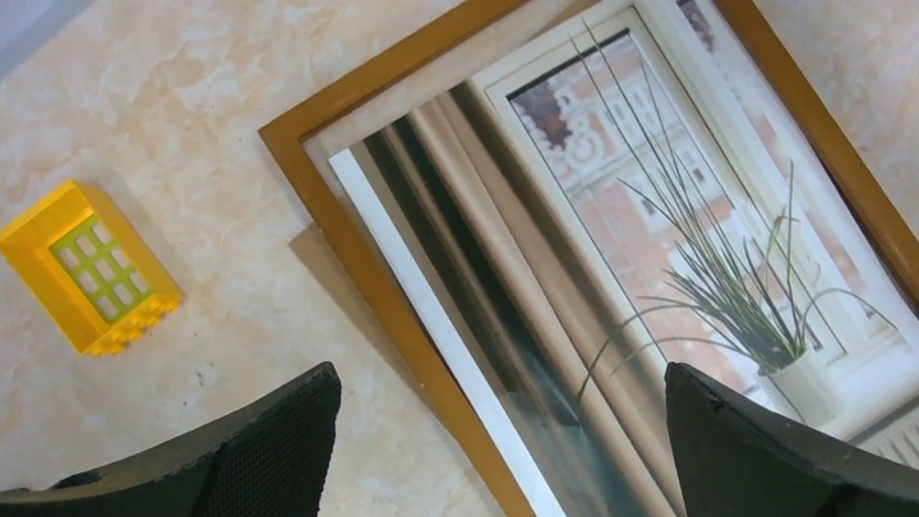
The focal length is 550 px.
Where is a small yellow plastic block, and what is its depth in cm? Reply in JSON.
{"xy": [74, 249], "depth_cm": 38.5}
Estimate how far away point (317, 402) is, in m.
0.13
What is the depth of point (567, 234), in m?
0.39
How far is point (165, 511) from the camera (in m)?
0.07
